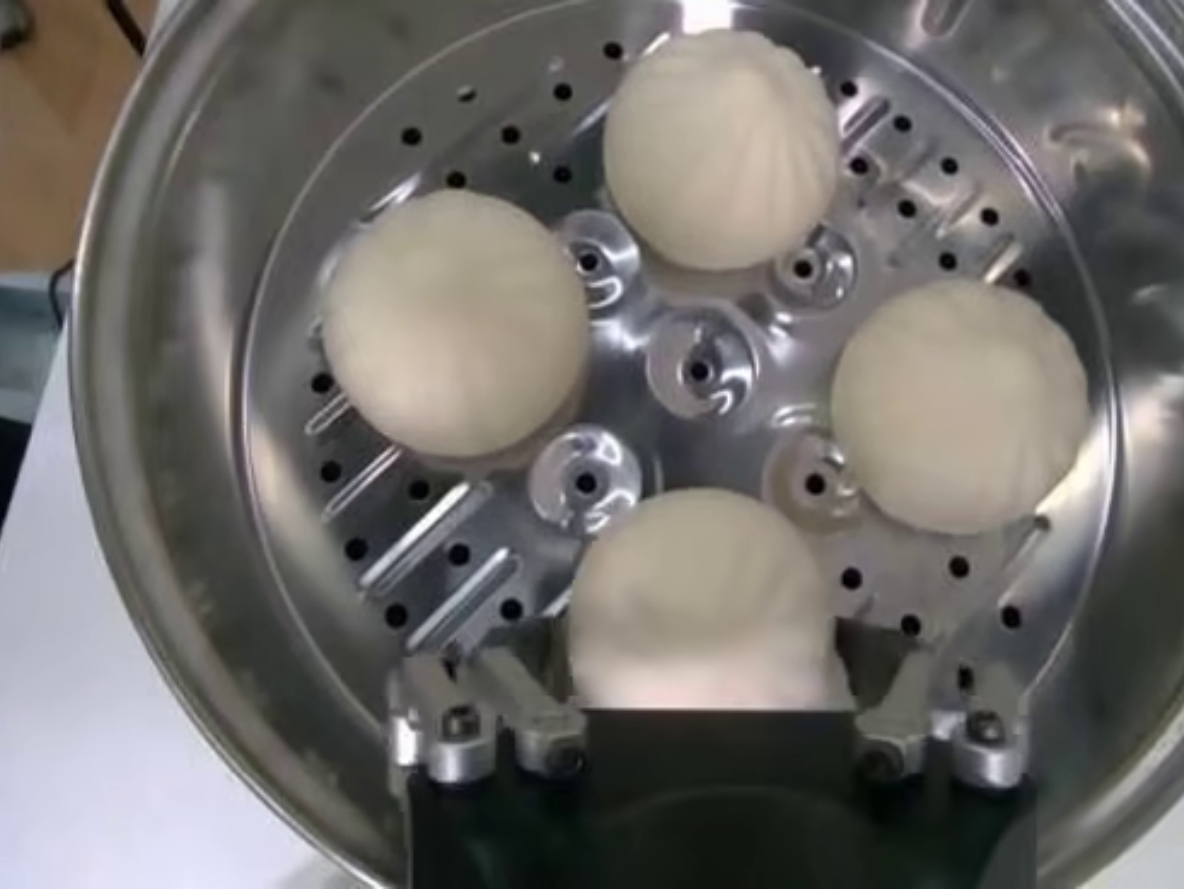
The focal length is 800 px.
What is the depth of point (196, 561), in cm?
18.6
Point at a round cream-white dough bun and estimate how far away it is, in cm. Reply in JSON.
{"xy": [723, 119], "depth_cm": 23.1}
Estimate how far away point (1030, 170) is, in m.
0.268
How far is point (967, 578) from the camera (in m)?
0.250
